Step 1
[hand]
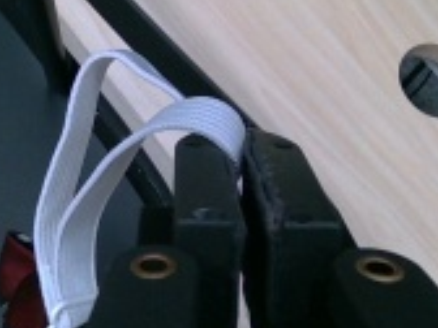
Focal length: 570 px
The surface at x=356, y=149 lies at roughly 33.0 centimetres from the camera.
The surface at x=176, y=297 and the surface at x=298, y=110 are 27.0 centimetres apart.
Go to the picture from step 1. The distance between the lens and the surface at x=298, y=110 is 32.8 centimetres.
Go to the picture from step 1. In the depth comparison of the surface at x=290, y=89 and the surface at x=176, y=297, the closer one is the surface at x=176, y=297.
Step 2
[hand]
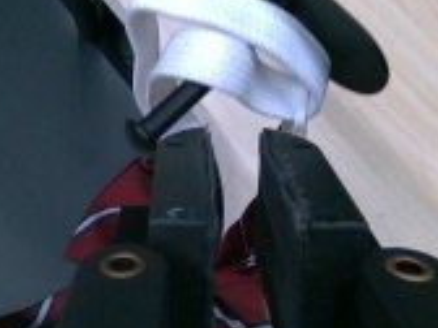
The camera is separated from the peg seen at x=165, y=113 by 8.7 centimetres.
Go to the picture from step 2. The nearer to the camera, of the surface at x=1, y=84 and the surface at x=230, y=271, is the surface at x=230, y=271.
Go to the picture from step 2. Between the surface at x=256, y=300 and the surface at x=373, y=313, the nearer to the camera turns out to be the surface at x=373, y=313.
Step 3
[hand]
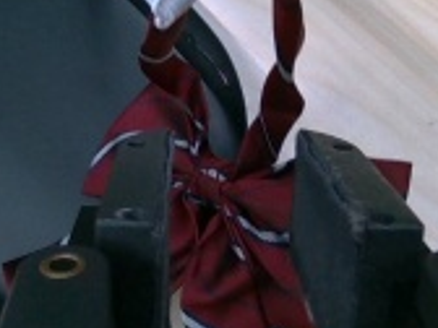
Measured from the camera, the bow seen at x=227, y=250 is 20.3 centimetres away.
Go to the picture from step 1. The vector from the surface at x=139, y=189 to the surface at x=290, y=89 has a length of 10.7 centimetres.
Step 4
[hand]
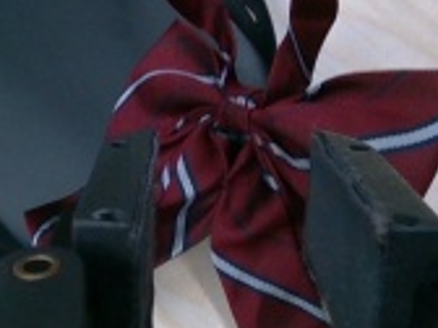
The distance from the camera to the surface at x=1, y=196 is 22.9 centimetres.
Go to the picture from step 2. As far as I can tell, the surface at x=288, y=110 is 9.8 centimetres from the camera.
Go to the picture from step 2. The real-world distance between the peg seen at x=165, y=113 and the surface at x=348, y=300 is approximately 3.7 centimetres.
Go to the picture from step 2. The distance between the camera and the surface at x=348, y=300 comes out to 7.8 centimetres.
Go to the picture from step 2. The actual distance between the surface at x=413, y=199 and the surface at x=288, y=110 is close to 21.9 centimetres.
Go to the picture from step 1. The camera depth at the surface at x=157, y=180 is 29.2 centimetres.
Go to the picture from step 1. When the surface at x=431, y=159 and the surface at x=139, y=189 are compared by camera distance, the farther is the surface at x=431, y=159.
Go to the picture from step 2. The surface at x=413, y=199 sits 29.8 centimetres from the camera.
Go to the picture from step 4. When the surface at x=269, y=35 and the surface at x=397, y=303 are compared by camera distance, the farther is the surface at x=269, y=35.
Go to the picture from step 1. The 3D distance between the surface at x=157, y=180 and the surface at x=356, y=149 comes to 11.7 centimetres.
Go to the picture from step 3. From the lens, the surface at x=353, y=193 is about 8.2 centimetres away.
